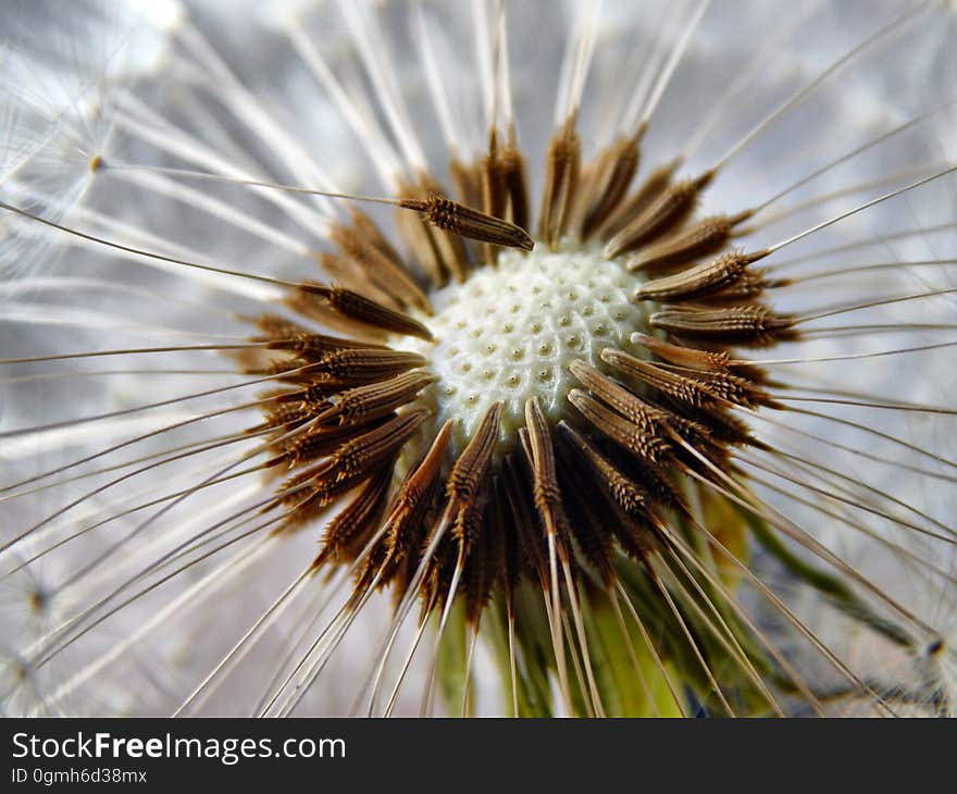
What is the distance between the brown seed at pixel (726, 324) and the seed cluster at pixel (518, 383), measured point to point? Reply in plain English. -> Estimated: 6 mm.
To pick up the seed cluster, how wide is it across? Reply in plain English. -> Around 15 mm across.
